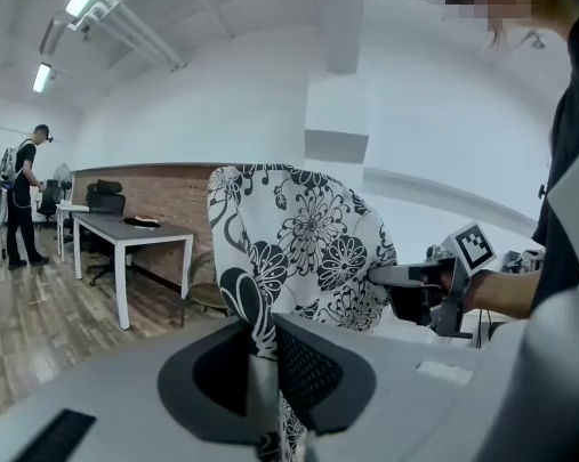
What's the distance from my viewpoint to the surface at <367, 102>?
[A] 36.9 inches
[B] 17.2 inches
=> [A] 36.9 inches
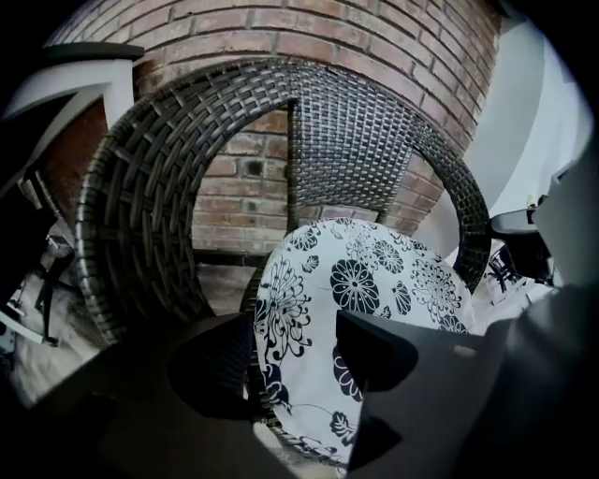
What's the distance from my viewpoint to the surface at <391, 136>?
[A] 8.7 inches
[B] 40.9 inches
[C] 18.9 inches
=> [A] 8.7 inches
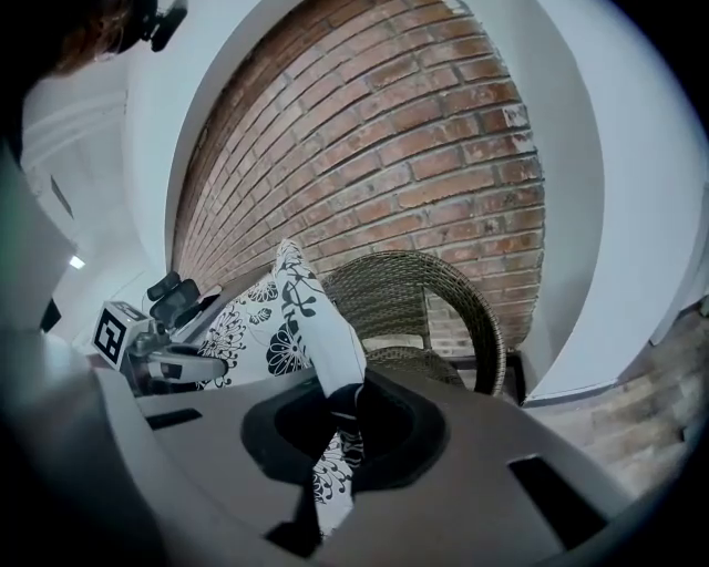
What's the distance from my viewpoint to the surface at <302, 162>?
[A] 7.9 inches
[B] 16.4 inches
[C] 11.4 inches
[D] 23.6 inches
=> [B] 16.4 inches
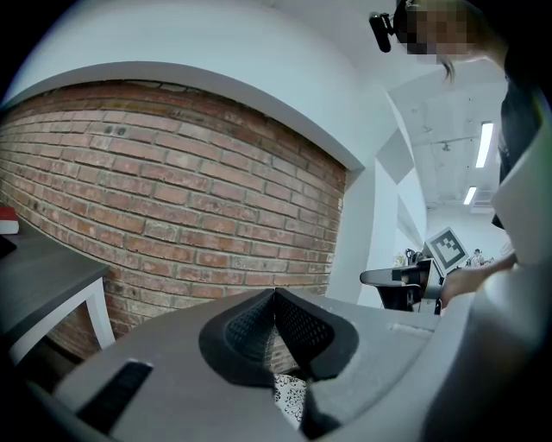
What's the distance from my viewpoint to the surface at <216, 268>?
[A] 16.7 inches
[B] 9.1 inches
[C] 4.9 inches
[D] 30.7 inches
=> [A] 16.7 inches
